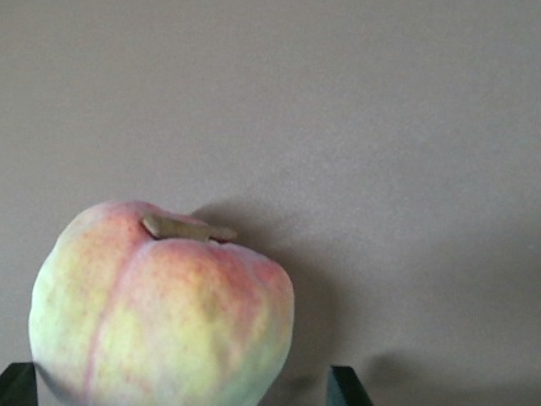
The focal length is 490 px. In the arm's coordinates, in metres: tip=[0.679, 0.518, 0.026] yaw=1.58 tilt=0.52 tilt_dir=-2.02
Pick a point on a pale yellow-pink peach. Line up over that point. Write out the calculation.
Pale yellow-pink peach: at (163, 323)
Going straight down, the gripper lands at: (187, 376)
Offset right in the image ≈ 0.016 m, after correcting for the viewing angle (in raw pixels, the point is left of the landing spot)
Offset up in the image ≈ 0.023 m
Image right, in the arm's axes = (cos(yaw), sin(yaw)) = (cos(1.58), sin(1.58)) = (-0.009, 1.000)
Image up, in the arm's axes = (-sin(yaw), cos(yaw)) = (-1.000, -0.009)
Move = offset right × image right + offset up × image up = 0.016 × (-0.009, 1.000) + 0.023 × (-1.000, -0.009) = (-0.023, 0.016) m
Target = tip + move = (0.679, 0.518) + (-0.023, 0.016) = (0.656, 0.534) m
Distance to move = √((-0.023)² + 0.016²) = 0.028 m
Lined up already (within 0.02 m)? 0.028 ≥ 0.02, so no
